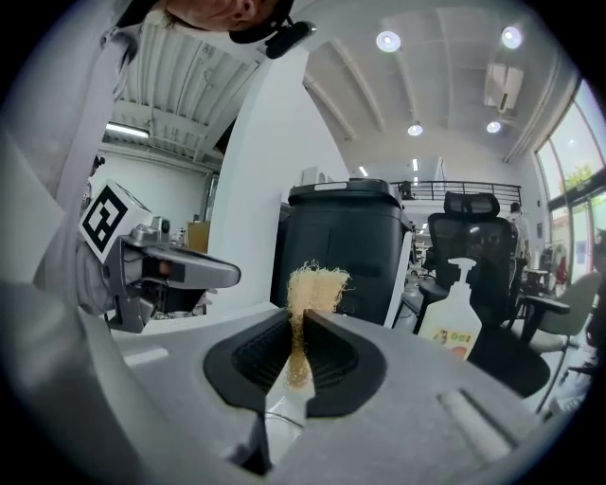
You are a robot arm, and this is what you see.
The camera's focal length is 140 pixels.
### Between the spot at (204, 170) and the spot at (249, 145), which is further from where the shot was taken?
The spot at (204, 170)

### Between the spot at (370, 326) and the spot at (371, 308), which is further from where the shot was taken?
The spot at (371, 308)

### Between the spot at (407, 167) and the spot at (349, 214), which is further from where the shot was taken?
The spot at (407, 167)

